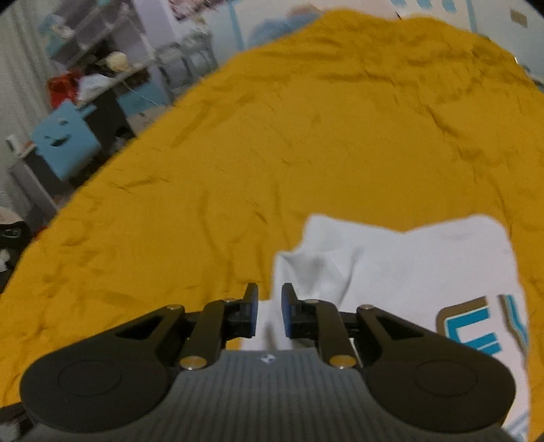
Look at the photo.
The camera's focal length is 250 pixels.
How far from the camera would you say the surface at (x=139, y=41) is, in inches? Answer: 53.5
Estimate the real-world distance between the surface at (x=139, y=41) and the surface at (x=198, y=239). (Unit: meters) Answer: 2.022
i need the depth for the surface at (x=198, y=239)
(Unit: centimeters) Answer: 31.9
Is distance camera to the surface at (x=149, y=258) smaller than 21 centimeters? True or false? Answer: false
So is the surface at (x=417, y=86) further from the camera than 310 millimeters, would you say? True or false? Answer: true
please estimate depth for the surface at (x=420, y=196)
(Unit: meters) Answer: 0.277
